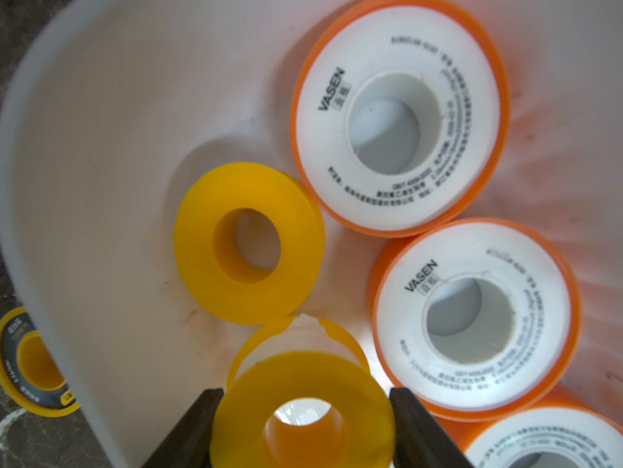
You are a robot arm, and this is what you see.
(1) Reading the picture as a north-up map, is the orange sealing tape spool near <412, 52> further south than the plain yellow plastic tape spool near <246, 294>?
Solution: no
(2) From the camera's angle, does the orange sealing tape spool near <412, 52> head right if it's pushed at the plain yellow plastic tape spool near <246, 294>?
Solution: no
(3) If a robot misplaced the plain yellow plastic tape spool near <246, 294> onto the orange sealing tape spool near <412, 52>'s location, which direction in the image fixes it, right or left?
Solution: left
